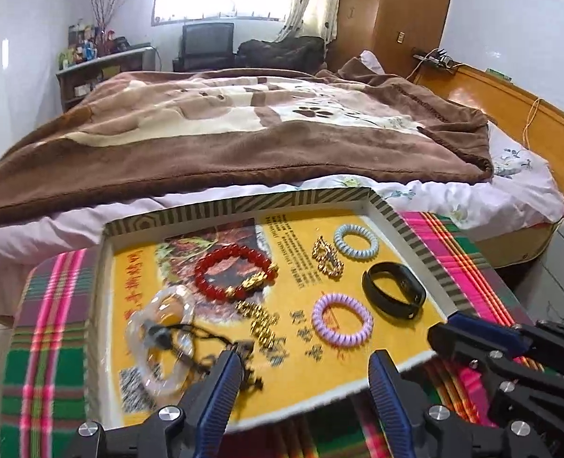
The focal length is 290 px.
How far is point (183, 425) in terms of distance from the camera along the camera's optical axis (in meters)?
0.07

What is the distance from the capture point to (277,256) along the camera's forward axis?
0.981 ft

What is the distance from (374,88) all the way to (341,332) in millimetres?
1540

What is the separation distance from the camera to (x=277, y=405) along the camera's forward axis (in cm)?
17.9

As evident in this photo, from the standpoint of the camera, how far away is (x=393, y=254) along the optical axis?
0.32 meters

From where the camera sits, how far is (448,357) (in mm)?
137

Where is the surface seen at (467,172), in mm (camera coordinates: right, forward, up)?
(543, 736, 194)

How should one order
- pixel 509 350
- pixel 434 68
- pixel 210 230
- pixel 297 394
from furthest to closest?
pixel 434 68, pixel 210 230, pixel 297 394, pixel 509 350

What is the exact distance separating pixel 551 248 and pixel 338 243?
0.96m

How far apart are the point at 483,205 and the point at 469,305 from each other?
1.759 ft

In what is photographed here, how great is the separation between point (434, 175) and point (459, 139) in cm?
43.8

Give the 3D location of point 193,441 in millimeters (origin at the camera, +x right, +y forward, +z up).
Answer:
(-27, 64, -59)

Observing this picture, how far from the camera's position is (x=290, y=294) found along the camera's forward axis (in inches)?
10.26

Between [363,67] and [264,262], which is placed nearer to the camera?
[264,262]

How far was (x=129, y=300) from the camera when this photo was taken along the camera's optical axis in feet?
0.79

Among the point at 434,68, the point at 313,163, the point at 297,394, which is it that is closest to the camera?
the point at 297,394

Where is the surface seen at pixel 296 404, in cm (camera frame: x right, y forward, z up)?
(0.9, 18.1, -12.4)

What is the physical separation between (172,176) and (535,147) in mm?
1544

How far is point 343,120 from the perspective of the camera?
0.93m

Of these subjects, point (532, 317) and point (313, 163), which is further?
point (532, 317)

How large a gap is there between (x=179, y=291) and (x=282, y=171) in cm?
37.7

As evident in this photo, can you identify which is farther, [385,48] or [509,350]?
[385,48]

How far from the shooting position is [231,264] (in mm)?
285
